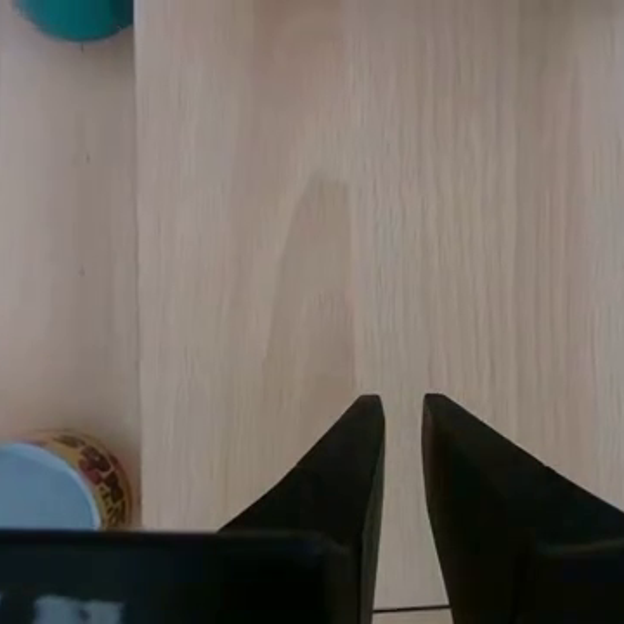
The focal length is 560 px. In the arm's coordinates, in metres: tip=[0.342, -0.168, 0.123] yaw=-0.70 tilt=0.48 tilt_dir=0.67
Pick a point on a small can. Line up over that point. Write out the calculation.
Small can: pixel (39, 482)
Going straight down, the gripper lands at: (352, 404)
Offset right in the image ~ -0.110 m
Offset up in the image ~ -0.027 m
Image right, in the arm's axes = (cos(yaw), sin(yaw)) = (cos(-0.70), sin(-0.70)) = (0.765, -0.644)
Image up, in the arm's axes = (-sin(yaw), cos(yaw)) = (0.644, 0.765)
Move = offset right * image right + offset up * image up = -0.110 * (0.765, -0.644) + (-0.027) * (0.644, 0.765) = (-0.102, 0.050) m
New position = tip + move = (0.342, -0.168) + (-0.102, 0.050) = (0.240, -0.118) m
Length of the move = sqrt((-0.102)**2 + 0.050**2) = 0.114 m
Lined up before the move (within 0.02 m)? 0.114 >= 0.02, so no
